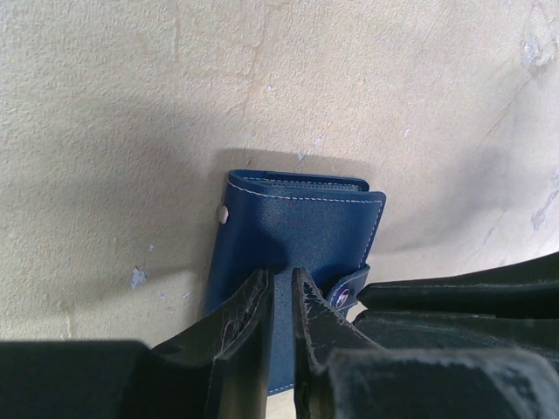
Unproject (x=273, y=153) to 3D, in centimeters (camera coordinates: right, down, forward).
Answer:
(-0.2, -2.2, 14.8)

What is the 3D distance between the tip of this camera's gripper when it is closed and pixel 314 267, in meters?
0.022

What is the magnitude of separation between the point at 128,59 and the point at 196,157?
0.037m

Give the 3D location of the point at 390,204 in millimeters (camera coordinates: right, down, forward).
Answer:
(61, -3, 201)

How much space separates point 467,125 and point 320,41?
0.117 metres

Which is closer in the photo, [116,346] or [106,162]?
[116,346]

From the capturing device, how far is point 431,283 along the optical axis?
163 mm

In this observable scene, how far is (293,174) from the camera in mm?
156

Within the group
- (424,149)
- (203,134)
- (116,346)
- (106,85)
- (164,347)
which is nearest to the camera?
(116,346)

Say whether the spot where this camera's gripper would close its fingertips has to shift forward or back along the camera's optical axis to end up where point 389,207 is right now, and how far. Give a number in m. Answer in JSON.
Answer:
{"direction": "forward", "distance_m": 0.053}

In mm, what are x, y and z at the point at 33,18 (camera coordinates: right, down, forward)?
(-60, -47, 96)

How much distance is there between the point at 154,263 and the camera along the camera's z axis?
14.1 cm

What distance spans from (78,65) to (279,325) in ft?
0.403

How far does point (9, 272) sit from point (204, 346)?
0.265ft

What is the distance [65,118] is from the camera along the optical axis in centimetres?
10.8

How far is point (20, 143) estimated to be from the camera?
10.5cm

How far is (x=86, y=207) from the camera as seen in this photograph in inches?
4.74

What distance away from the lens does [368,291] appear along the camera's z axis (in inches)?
6.81

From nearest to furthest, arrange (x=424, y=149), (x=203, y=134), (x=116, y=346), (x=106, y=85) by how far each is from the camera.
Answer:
1. (x=116, y=346)
2. (x=106, y=85)
3. (x=203, y=134)
4. (x=424, y=149)

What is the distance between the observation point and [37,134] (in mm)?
106

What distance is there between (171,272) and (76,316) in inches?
1.36

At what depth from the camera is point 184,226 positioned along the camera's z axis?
0.141 meters

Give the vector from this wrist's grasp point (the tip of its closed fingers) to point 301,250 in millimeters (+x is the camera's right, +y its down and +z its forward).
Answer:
(8, -9, 9)

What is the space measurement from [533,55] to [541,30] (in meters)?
0.013

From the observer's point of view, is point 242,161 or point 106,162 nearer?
point 106,162

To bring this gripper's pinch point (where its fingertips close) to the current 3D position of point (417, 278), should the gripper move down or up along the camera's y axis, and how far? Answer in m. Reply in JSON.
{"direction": "down", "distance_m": 0.020}

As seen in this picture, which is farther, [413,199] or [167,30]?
[413,199]
